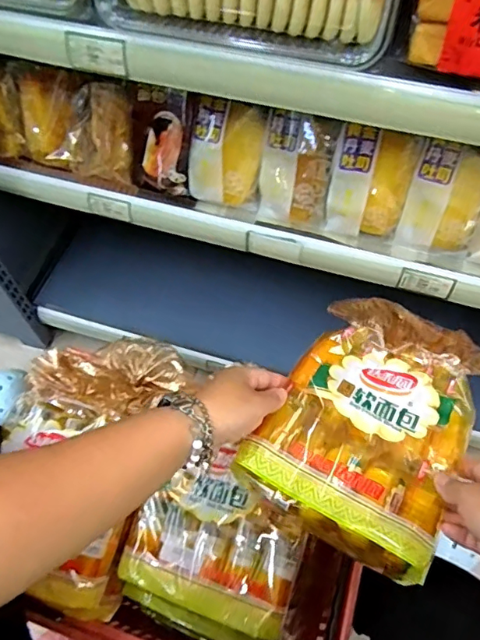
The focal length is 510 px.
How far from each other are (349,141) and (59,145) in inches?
14.83

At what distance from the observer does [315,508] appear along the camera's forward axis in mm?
442

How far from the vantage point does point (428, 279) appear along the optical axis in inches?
24.53

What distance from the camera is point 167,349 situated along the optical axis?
2.293 feet

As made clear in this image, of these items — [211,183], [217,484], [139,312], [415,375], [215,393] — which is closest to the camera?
[215,393]

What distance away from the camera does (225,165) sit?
0.621 metres

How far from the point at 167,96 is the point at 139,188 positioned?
140 mm

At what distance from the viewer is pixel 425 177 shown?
0.556 metres

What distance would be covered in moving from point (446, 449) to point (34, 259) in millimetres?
912

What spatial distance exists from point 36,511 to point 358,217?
0.453 meters

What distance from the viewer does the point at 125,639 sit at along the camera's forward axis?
0.579 metres

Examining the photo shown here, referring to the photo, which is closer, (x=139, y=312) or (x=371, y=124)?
(x=371, y=124)

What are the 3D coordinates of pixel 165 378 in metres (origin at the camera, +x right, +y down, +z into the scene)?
(-0.099, 0.077, 0.675)

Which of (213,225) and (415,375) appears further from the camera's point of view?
(213,225)

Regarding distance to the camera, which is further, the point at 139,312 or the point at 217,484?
the point at 139,312

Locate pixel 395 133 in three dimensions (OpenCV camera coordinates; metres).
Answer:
(0.168, -0.202, 0.550)

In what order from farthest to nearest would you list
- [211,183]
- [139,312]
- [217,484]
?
1. [139,312]
2. [211,183]
3. [217,484]

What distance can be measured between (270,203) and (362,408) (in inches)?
11.23

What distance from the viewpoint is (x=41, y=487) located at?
12.84 inches

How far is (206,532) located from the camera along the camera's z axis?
0.549 meters

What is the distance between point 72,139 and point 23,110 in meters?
0.069

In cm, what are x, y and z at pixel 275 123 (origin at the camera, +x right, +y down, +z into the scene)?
(4.1, -22.8, 59.0)

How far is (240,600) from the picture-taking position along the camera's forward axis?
1.684 ft
